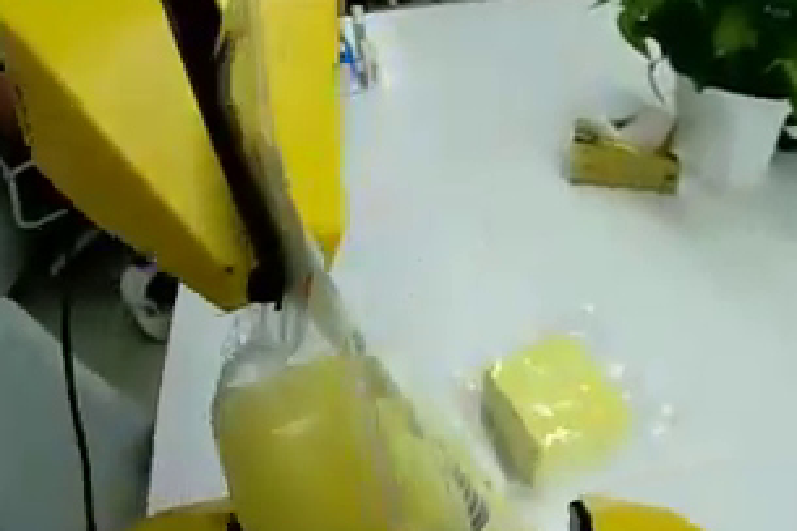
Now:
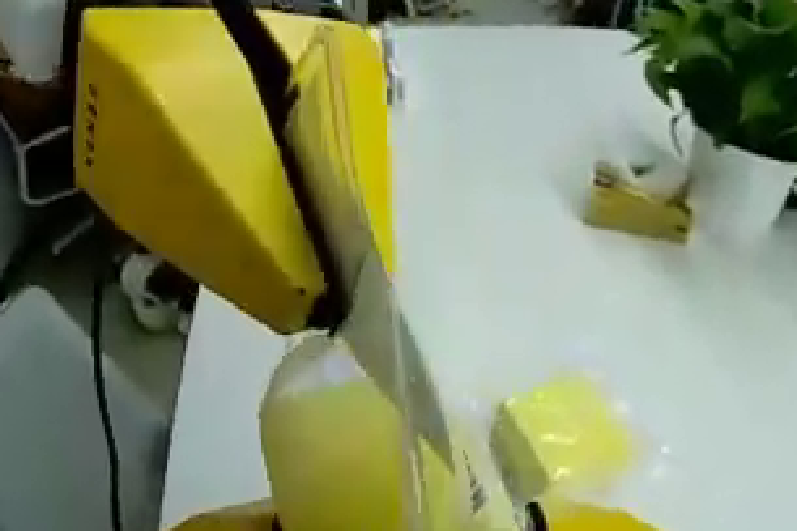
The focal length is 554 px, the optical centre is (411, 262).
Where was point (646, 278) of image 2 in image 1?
[637, 233]
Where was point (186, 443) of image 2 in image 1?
[166, 445]
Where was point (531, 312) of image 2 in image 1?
[517, 278]
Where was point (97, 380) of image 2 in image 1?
[69, 385]
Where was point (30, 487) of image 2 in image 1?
[7, 497]
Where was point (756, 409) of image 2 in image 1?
[764, 358]
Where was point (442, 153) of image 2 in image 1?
[420, 128]
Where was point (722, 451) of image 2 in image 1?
[730, 405]
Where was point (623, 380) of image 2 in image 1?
[618, 339]
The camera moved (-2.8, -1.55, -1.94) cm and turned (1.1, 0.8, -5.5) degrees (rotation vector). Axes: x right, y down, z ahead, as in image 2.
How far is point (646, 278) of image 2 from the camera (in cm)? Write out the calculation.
In image 1: (637, 233)
Lens distortion: too large to triangulate
Depth ≈ 56.8 cm
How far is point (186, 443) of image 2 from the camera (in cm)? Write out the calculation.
In image 1: (166, 445)
Lens distortion: too large to triangulate
Depth ≈ 39.7 cm
